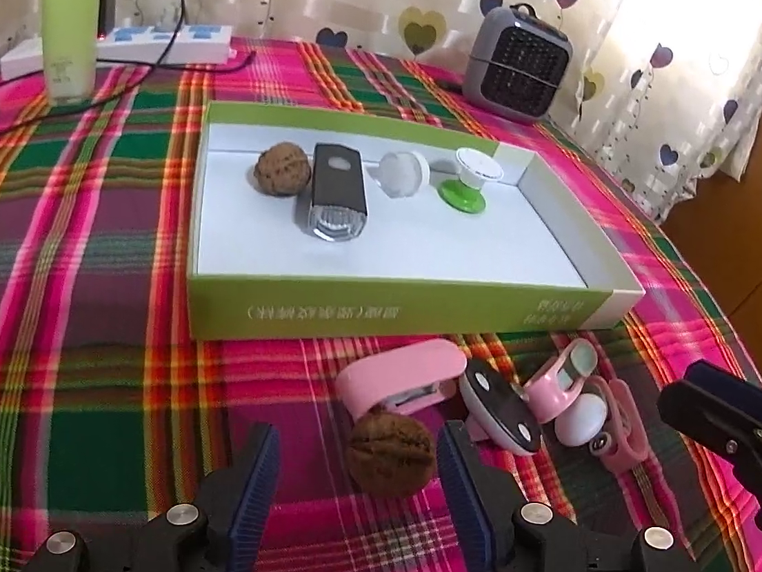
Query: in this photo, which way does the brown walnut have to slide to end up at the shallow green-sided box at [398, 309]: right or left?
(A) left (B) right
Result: (B)
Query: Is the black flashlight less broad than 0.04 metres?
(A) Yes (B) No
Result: (A)
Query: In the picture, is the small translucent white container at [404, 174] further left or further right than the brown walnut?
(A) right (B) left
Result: (A)
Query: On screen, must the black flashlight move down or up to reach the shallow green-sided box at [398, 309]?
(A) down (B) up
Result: (A)
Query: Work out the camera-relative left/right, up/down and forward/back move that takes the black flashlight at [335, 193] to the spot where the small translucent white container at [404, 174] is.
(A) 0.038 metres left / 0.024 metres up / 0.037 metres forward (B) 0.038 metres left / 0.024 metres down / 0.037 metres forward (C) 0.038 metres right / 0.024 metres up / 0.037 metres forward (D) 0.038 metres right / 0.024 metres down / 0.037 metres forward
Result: (C)
